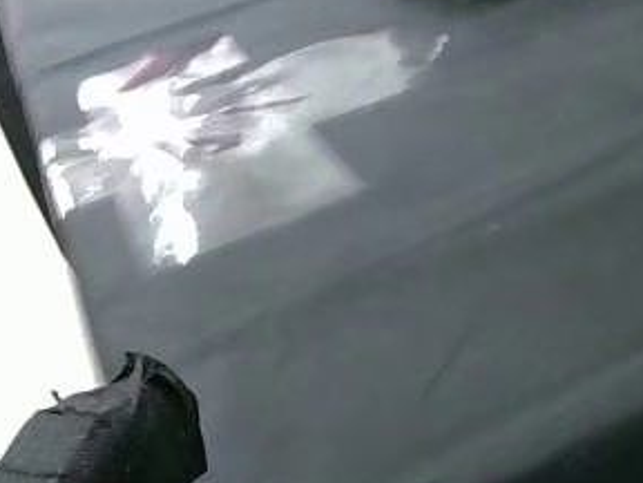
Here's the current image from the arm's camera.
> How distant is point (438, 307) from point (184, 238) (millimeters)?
around 79 millimeters
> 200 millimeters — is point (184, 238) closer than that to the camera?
no
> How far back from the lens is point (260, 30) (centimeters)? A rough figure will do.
around 35 centimeters
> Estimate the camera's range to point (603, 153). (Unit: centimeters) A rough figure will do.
around 23 centimeters
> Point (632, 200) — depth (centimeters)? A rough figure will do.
around 22 centimeters
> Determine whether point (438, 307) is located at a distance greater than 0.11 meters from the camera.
yes
